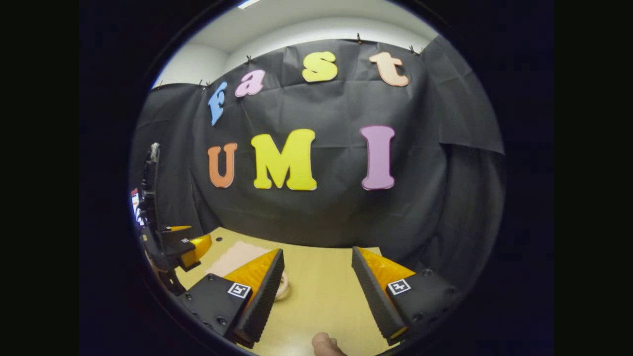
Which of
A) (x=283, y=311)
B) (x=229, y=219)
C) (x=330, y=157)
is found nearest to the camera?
(x=283, y=311)

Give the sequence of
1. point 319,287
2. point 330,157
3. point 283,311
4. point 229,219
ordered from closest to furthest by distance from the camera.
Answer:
point 283,311 → point 319,287 → point 330,157 → point 229,219

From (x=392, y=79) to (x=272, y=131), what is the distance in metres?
0.687

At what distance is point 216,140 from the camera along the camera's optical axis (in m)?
0.847

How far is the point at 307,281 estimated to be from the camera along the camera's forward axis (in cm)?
58.3

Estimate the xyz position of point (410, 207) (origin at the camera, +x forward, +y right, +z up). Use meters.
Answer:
(0.690, 0.461, -0.080)

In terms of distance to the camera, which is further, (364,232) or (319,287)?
(364,232)

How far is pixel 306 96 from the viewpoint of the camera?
650 millimetres

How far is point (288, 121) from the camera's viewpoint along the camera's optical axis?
691mm

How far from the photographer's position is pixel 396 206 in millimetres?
700

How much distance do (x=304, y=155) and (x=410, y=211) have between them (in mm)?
586

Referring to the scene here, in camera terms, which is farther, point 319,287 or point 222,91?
point 222,91

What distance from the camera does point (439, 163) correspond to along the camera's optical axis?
618mm

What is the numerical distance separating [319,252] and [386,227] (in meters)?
0.371

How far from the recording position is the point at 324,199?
73.6 centimetres

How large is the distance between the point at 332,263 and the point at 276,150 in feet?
2.182

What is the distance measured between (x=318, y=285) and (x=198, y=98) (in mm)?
1642

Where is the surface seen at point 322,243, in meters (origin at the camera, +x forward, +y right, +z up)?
(0.826, 0.038, -0.301)

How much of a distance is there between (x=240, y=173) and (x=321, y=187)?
467mm

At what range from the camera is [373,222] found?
73.7 cm

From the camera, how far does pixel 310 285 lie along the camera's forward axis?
1.818 feet

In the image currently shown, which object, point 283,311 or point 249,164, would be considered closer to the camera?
point 283,311

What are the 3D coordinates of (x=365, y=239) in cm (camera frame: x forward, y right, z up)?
(77.0, 25.5, -26.9)
